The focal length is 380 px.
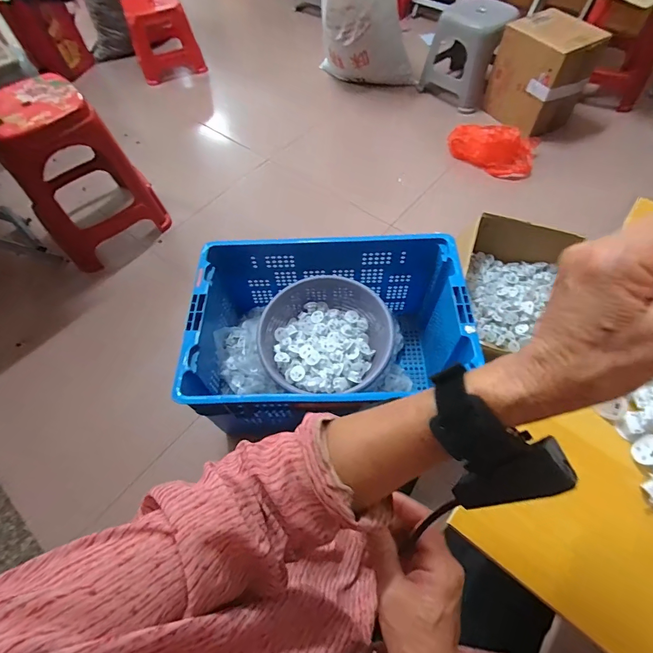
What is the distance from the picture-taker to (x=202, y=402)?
0.688m

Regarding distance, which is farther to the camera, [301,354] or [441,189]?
[441,189]

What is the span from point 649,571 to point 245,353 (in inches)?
28.01

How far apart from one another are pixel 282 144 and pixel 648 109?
159.8 cm

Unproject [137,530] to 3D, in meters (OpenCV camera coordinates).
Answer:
(-0.112, 0.120, 0.224)

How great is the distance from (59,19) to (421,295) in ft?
6.714

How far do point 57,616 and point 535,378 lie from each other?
0.261 metres

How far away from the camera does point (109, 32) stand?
6.167ft

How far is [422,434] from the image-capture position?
0.239 metres

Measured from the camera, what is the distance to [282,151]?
1500 millimetres

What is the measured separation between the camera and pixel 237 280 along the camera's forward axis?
0.967 m

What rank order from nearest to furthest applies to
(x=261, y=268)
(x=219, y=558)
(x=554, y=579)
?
1. (x=219, y=558)
2. (x=554, y=579)
3. (x=261, y=268)

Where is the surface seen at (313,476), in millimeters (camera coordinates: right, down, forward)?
(-9, 101, 255)

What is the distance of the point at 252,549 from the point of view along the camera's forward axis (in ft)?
0.802

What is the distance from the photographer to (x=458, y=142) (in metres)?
1.451

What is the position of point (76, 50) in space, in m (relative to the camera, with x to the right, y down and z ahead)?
(-1.164, -1.285, 1.772)

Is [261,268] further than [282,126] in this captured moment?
No

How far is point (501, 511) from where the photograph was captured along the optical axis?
1.264ft

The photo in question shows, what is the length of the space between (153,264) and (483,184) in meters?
1.221

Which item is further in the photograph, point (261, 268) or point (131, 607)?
point (261, 268)

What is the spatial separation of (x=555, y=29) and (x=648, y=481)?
158.4cm

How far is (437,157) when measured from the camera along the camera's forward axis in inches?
58.36

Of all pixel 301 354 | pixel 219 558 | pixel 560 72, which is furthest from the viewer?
pixel 560 72
